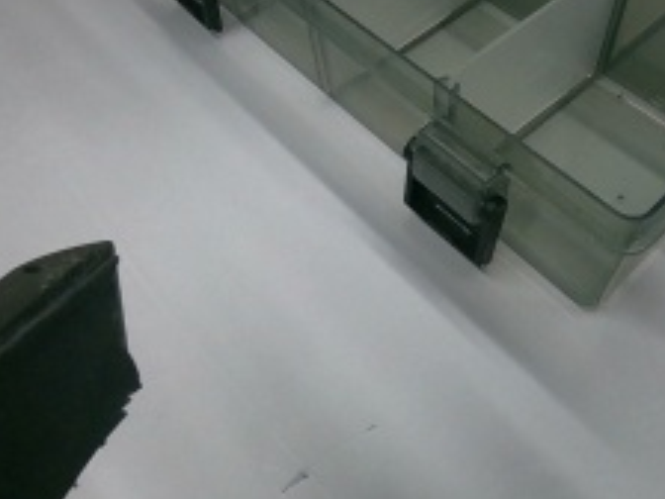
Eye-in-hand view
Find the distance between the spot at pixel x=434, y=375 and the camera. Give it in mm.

145 mm

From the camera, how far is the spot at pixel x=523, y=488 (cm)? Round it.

13 cm

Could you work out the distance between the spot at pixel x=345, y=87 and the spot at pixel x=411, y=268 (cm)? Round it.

5 cm

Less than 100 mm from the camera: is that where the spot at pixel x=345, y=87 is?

no

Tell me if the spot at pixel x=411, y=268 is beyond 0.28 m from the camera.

no

